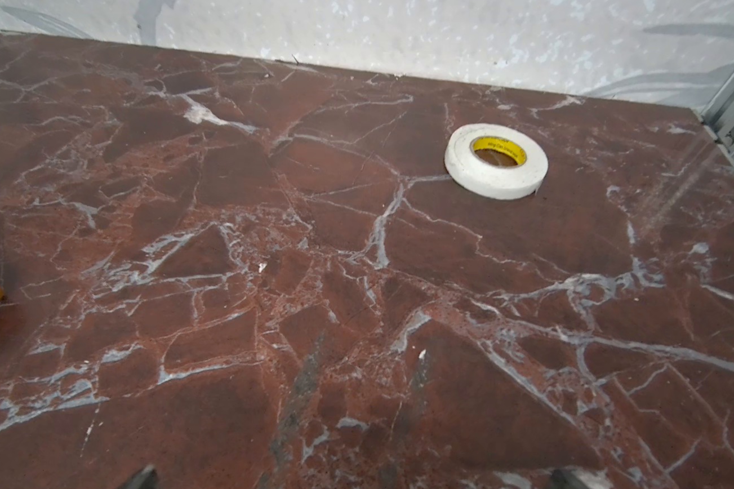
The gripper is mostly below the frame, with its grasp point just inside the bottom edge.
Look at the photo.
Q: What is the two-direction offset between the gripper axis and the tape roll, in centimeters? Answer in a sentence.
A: Move 11.2 cm right and 2.5 cm up to align with the tape roll.
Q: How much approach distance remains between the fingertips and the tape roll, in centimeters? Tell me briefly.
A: Around 23.3 cm to go.
